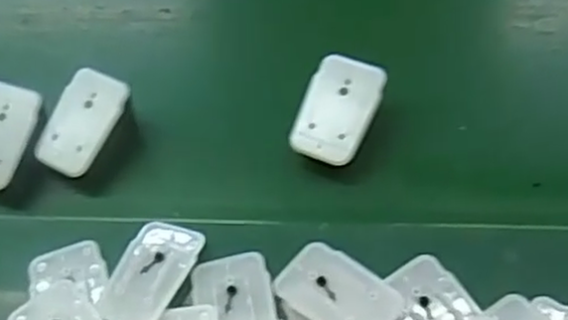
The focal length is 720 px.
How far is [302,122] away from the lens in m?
0.460

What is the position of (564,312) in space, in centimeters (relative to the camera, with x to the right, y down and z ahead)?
(15.6, 8.5, 40.8)

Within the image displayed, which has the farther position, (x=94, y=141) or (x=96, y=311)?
(x=94, y=141)

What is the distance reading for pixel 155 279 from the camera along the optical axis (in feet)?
1.366

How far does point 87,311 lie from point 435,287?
20.0 centimetres

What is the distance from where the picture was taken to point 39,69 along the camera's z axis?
51.9 cm

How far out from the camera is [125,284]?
42.0cm

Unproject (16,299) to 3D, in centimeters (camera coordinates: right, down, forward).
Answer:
(-15.8, 8.2, 41.9)

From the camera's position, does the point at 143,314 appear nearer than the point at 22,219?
Yes

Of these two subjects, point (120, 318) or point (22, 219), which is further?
point (22, 219)

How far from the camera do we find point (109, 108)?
46.3 cm

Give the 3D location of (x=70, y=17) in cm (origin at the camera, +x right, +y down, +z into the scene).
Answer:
(-16.5, -10.9, 54.5)

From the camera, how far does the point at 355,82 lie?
46.1 cm

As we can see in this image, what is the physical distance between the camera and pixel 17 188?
0.477 meters

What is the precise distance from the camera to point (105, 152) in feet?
1.607

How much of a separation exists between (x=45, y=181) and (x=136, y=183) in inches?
2.43

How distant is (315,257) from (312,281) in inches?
0.71

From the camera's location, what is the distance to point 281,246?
43.9cm

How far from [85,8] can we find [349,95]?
0.229 meters

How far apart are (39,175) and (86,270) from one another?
9.2 cm

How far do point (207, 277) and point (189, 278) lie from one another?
0.011 metres
